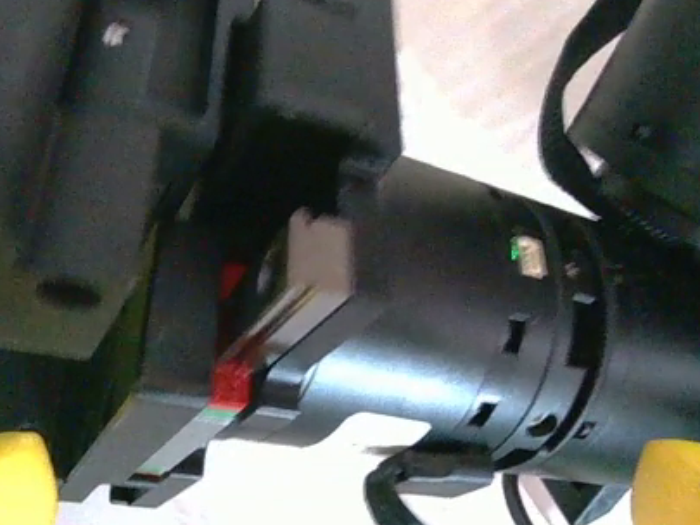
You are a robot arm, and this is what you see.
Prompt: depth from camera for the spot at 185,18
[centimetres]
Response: Looks like 8.1 cm.

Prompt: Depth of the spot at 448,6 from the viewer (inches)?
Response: 22.3 in.

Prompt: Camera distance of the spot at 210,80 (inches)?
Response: Depth: 2.9 in.

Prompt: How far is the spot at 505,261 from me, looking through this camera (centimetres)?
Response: Its depth is about 10.9 cm.

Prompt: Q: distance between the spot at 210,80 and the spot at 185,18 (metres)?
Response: About 0.013 m apart.

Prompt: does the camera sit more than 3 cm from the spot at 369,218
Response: yes

